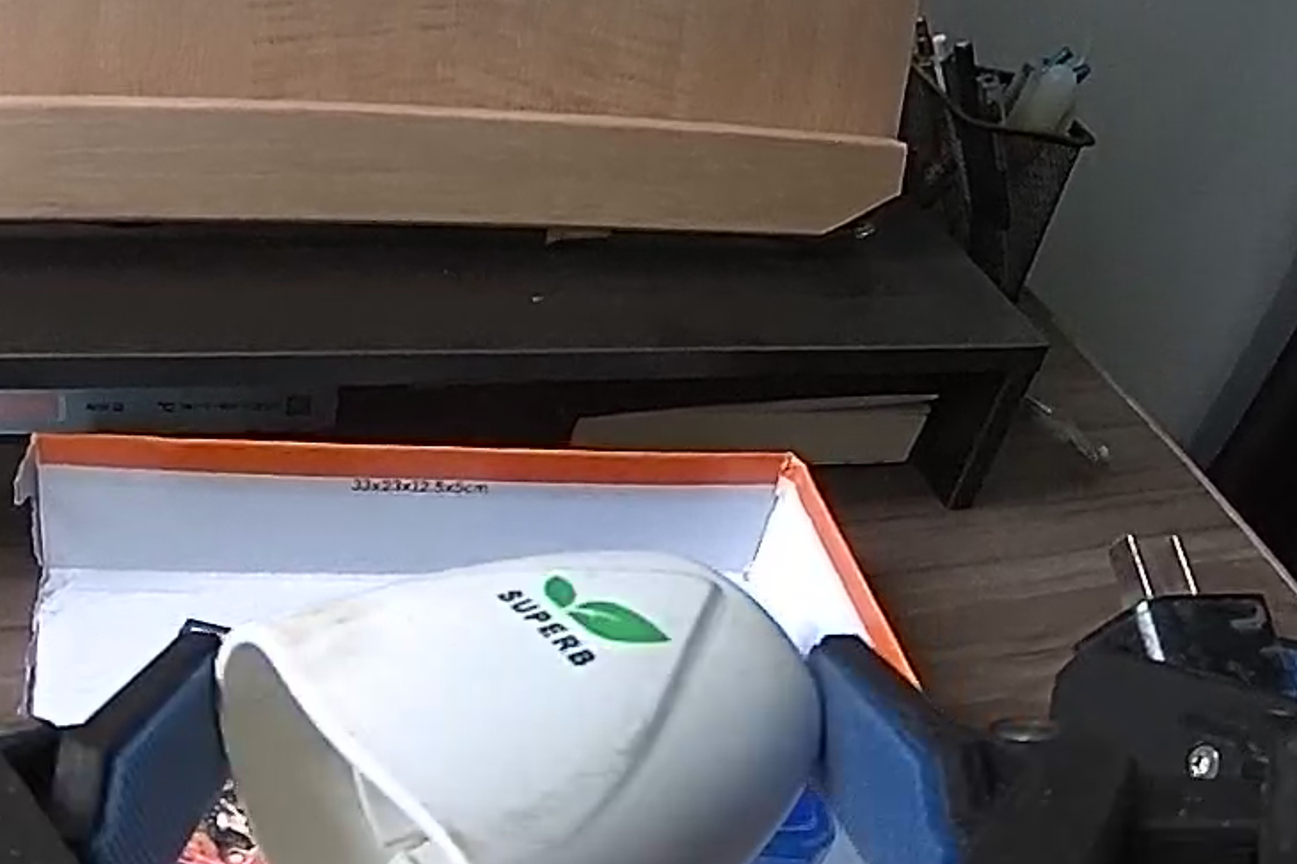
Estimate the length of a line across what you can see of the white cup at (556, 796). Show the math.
Actual span ≈ 5.8 cm
Edges: (260, 843), (815, 756)
Apparent span = √((815 - 260)² + (843 - 756)²) = 562 px
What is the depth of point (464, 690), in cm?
11.8
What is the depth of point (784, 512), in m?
0.403
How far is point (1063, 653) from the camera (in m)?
0.425
